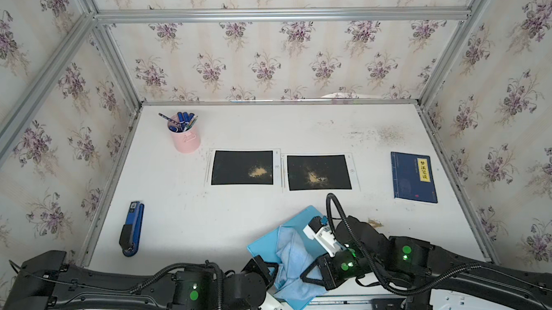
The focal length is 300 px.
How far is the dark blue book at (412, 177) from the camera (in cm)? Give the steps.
True size ≈ 13.5 cm
Endpoints: (392, 177), (433, 177)
Size in pixels = 433 − 392 = 41 px
Depth = focal length × true size / size in pixels = 300 × 13.5 / 41 = 98.8 cm
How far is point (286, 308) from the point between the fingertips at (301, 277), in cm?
8.2
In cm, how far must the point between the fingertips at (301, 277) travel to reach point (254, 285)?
19.7
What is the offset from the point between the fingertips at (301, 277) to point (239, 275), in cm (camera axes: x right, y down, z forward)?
-12.7, -8.5, -16.9
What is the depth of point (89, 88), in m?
0.973
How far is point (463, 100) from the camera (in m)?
1.060
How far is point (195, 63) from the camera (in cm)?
114.5
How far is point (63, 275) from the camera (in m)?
0.464
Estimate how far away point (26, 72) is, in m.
0.723
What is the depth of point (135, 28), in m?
1.020
